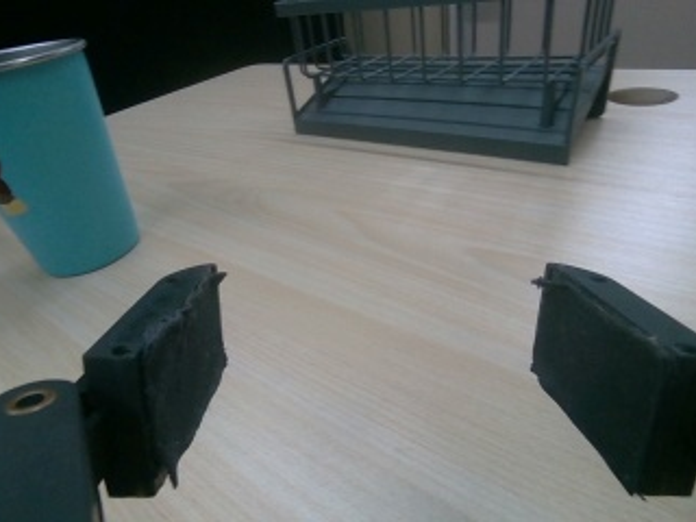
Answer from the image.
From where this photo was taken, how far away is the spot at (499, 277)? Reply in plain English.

From the lens, the spot at (499, 277) is about 21.9 cm away.

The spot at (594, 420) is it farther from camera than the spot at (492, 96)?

no

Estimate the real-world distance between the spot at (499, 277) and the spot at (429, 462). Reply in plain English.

The straight-line distance between the spot at (499, 277) and the spot at (429, 462) is 10.0 cm.

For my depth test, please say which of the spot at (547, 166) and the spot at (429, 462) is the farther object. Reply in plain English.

Of the spot at (547, 166) and the spot at (429, 462), the more remote from the camera is the spot at (547, 166).

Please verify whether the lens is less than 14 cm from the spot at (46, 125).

no

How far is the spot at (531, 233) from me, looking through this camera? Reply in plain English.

The camera's distance to the spot at (531, 233) comes out to 24.6 cm.

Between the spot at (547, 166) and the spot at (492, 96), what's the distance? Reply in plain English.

The distance of the spot at (547, 166) from the spot at (492, 96) is about 7.6 cm.

